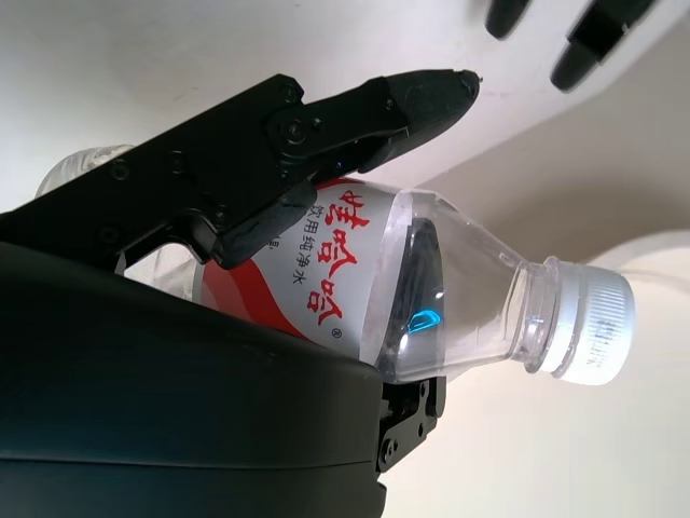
> What's the distance between the point at 195,57 and the point at 291,22 (m)? Round it. Return JSON.
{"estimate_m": 0.05}
> Please report the distance between the lens and the point at 195,57. Report lengths in m. Round it. Return JSON.
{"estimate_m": 0.21}
> Which of these two is further from the camera: the point at 157,63, the point at 643,308? Return JSON.
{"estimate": "point at 643,308"}
> How far from the camera would you say the point at 507,430 is (m)? Round it. Return JSON.
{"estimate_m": 0.93}
> What's the range from the camera to the point at 306,30 (m)? Round it. Return JSON.
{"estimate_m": 0.23}
> Estimate the distance from the camera to the point at 291,22. Report lengths in m. Round it. Return JSON.
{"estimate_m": 0.22}
